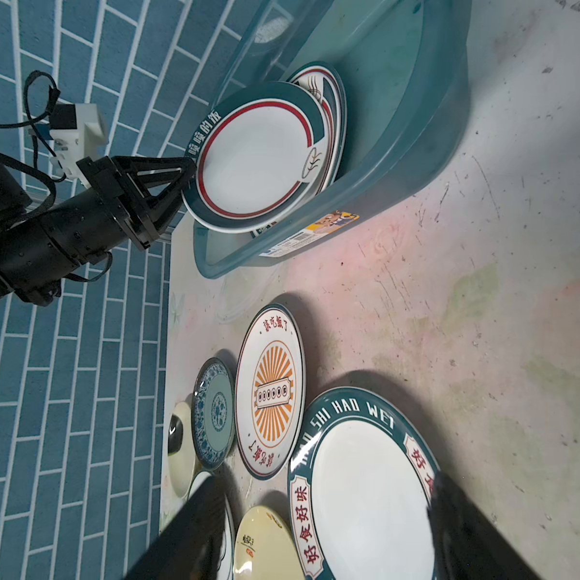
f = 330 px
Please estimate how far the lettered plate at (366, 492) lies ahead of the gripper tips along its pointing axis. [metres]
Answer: Roughly 0.116 m
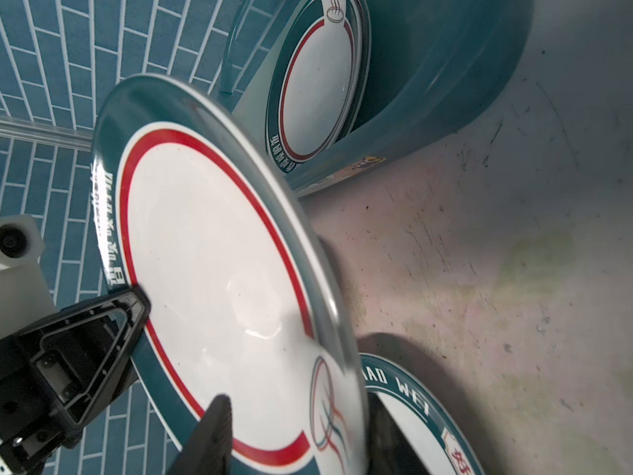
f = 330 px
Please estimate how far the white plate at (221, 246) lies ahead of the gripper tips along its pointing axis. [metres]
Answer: Roughly 0.051 m
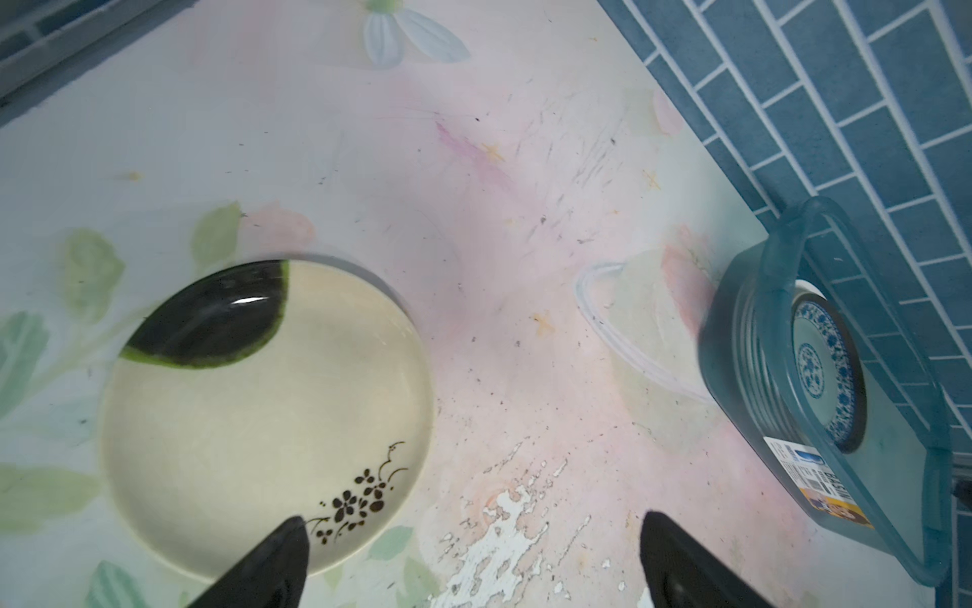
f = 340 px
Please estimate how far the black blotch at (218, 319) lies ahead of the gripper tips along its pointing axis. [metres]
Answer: Roughly 0.097 m
